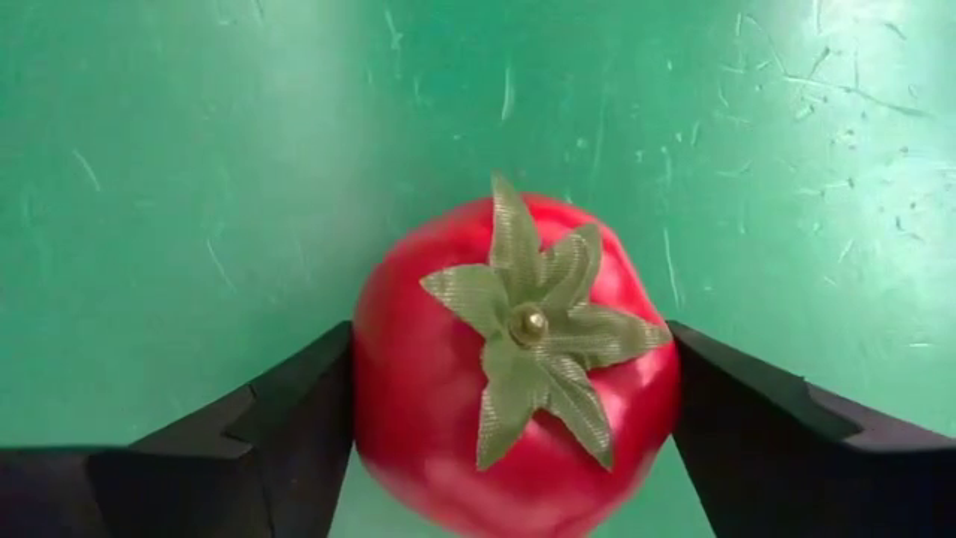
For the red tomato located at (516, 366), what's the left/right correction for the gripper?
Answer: 4 millimetres left
